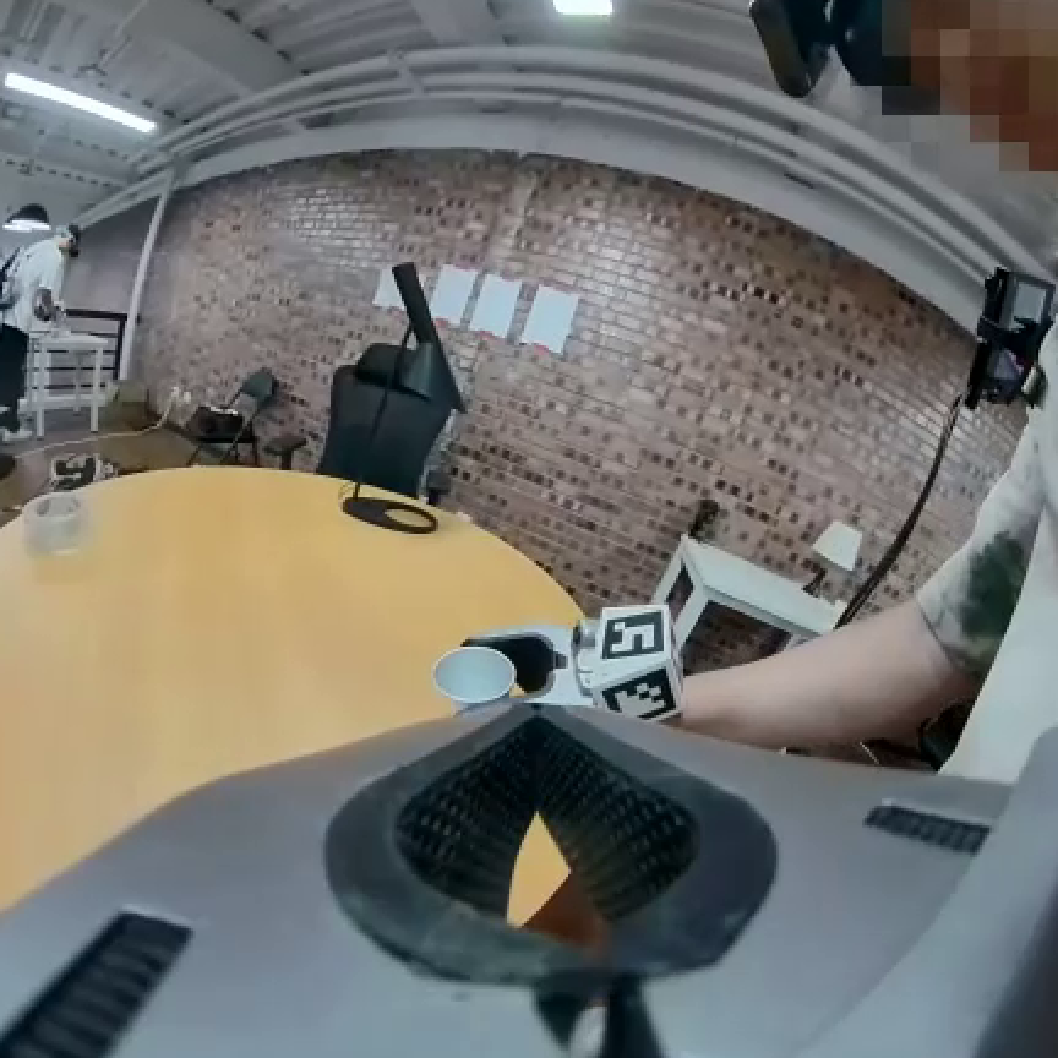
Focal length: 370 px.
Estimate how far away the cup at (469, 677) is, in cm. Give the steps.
Real size ≈ 7.9 cm
Opposite edges: (434, 677), (515, 677)
Size in the image = 515 − 434 = 81 px
Distance = focal length × real size / size in the image = 370 × 7.9 / 81 = 36.1 cm
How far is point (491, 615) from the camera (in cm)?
58.5
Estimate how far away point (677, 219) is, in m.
1.31
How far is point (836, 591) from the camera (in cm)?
153.2
